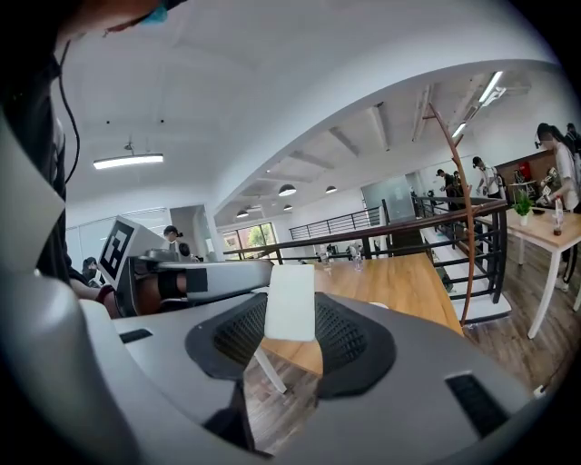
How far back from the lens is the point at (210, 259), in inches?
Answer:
The point at (210, 259) is at a depth of 129.4 in.
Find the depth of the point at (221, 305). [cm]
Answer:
Looking through the camera, the point at (221, 305) is about 7.6 cm away.
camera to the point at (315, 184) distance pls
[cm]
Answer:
From the lens, the point at (315, 184) is about 612.1 cm away.
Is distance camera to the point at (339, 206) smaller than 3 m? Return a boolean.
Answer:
False
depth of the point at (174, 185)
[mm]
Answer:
The range from the camera to the point at (174, 185) is 2437 mm.
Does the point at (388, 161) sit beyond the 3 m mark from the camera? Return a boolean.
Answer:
True
